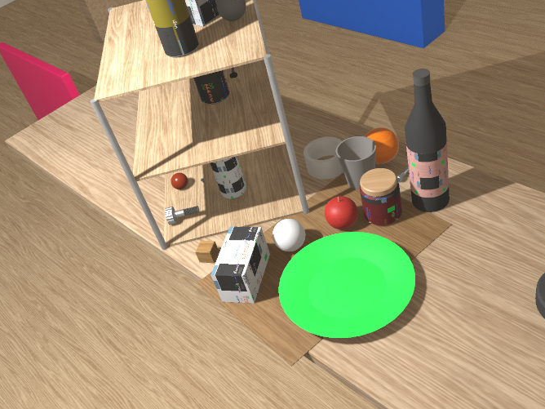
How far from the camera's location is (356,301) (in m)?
1.133

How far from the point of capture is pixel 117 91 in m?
1.123

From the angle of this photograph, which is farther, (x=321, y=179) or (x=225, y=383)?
(x=225, y=383)

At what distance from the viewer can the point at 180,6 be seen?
1117mm

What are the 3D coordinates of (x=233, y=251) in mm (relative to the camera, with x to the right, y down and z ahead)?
(-73, 89, 1191)

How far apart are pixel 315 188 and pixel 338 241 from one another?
0.194 meters

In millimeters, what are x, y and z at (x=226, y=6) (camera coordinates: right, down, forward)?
(-87, -374, 1198)

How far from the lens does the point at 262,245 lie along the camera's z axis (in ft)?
4.040

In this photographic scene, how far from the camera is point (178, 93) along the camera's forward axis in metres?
1.453

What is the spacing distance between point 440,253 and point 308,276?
0.254 meters

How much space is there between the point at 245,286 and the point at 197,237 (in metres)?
0.239

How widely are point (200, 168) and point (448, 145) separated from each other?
4.662 feet

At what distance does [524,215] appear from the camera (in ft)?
3.943

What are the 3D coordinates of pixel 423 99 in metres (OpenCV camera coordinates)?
(0.268, -0.187, 1.113)

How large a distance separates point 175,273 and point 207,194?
3.362ft

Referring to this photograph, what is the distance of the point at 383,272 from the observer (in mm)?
1169

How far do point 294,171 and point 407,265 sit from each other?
29.4cm

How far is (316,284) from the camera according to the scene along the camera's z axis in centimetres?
118.5

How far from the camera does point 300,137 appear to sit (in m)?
1.553
